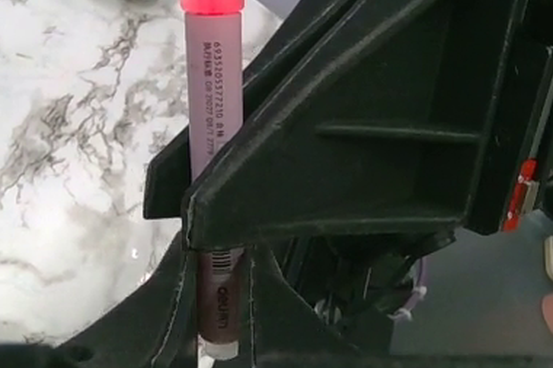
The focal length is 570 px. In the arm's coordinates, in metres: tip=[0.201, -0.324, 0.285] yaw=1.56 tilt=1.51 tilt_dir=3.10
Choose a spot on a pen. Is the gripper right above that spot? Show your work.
Pen: at (216, 67)
Going straight down, the gripper lands at: (227, 247)
Offset right in the picture: about -0.030 m
Offset up in the picture: about 0.009 m
Picture right, in the arm's axes = (cos(yaw), sin(yaw)) = (cos(1.56), sin(1.56)) = (0.011, 1.000)
Picture up, in the arm's axes = (-sin(yaw), cos(yaw)) = (-1.000, 0.011)
Move = offset right * picture right + offset up * picture up = -0.030 * (0.011, 1.000) + 0.009 * (-1.000, 0.011) = (-0.009, -0.030) m
Goal = tip + move = (0.201, -0.324) + (-0.009, -0.030) = (0.192, -0.354) m
Distance to move = sqrt((-0.009)^2 + (-0.030)^2) = 0.031 m
Lined up (within 0.02 m)? 0.031 >= 0.02, so no
